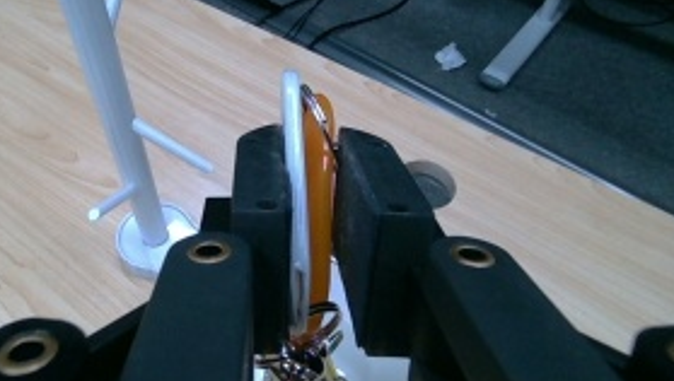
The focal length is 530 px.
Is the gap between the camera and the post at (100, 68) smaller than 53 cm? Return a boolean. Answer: True
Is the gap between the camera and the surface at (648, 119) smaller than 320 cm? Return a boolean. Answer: True
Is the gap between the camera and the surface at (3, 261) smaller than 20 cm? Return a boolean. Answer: False
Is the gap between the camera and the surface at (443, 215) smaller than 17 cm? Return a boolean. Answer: False
